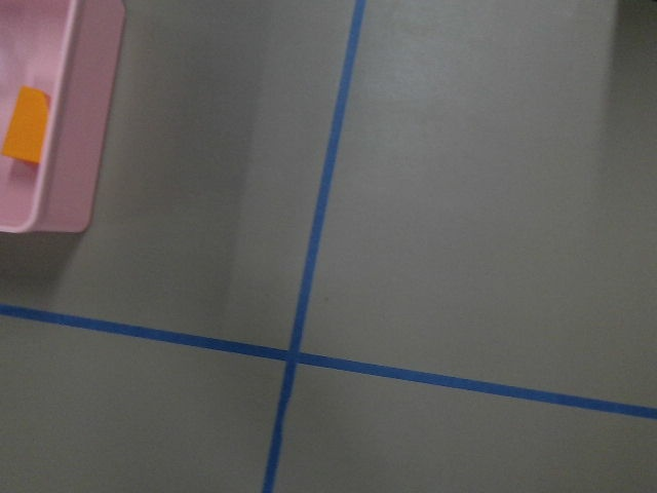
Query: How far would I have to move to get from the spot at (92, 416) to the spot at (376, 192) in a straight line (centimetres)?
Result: 33.2 cm.
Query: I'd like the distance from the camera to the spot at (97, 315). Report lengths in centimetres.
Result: 43.6 cm.
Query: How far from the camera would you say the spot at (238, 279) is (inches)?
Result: 17.4 in.
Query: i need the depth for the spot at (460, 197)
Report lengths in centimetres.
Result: 45.4 cm.
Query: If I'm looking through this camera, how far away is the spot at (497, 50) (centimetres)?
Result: 46.6 cm.
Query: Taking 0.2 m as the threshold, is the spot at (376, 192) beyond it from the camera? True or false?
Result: True.
